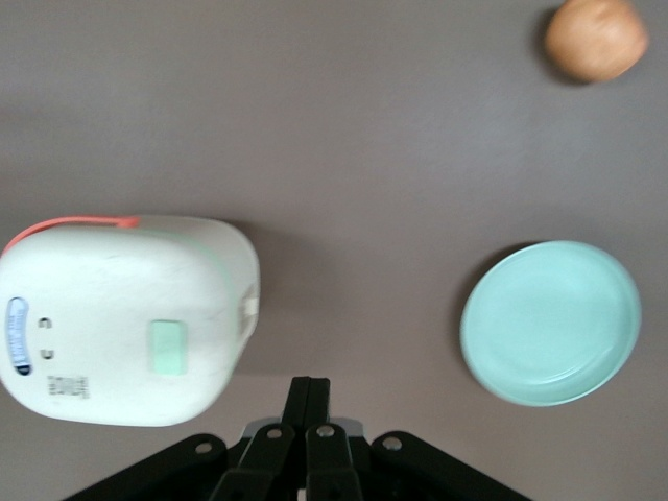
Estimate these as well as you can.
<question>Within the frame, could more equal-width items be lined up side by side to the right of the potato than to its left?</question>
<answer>no</answer>
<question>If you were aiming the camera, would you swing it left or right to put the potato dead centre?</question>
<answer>right</answer>
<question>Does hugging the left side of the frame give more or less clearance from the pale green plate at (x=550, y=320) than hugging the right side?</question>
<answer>more</answer>
